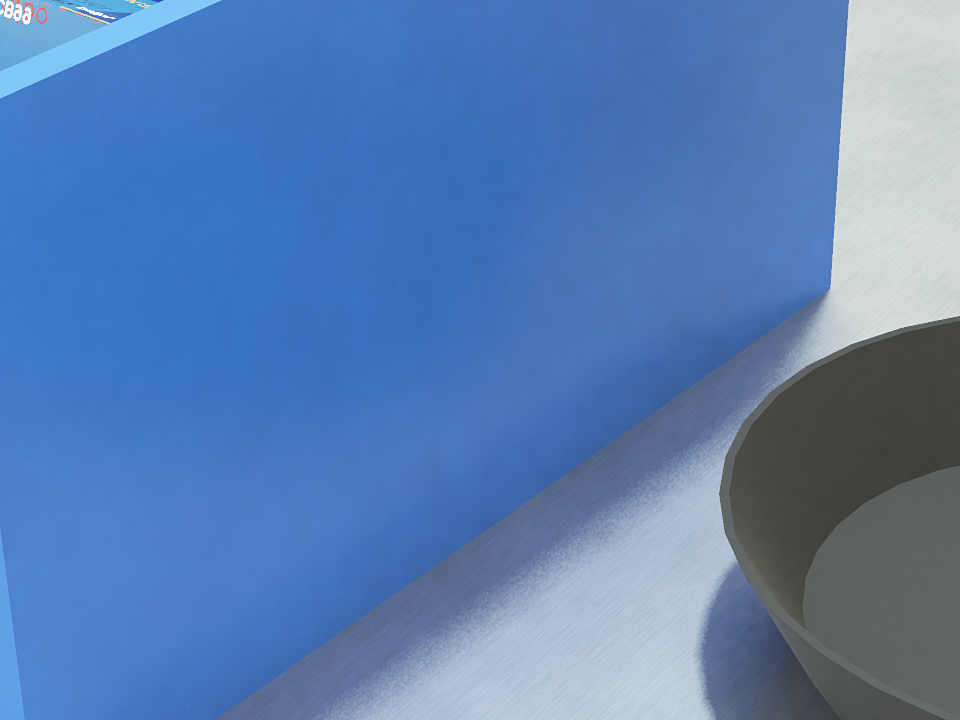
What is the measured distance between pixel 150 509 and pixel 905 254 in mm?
398

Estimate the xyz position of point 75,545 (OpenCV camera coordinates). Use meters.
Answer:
(-0.107, 0.049, 0.694)

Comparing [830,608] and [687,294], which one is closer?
[830,608]

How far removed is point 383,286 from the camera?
76.5cm

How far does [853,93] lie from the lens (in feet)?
3.727

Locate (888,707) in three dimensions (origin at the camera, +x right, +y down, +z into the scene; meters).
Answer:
(0.111, 0.095, 0.711)

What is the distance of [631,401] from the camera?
35.36 inches

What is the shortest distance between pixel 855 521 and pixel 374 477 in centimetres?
16.3

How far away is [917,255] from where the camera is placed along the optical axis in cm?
100.9

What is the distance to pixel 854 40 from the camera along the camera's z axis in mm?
1185

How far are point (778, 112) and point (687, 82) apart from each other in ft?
0.212

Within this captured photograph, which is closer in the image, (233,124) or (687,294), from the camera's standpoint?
(233,124)

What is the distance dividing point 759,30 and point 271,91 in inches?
9.61

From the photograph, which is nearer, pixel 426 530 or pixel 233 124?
pixel 233 124

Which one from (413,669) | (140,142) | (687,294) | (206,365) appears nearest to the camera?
(140,142)

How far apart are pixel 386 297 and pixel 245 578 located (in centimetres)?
9.2

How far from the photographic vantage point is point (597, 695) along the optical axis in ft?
2.546

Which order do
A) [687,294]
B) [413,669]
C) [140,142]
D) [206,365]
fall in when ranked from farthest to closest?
[687,294] > [413,669] > [206,365] > [140,142]

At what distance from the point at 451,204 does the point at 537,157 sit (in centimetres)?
4.1

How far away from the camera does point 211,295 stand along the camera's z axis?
705 mm

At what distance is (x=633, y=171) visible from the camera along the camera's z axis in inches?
33.54

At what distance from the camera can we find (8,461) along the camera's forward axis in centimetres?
66.4

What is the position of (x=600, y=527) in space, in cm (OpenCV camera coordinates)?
(3.9, 5.5, 85.2)
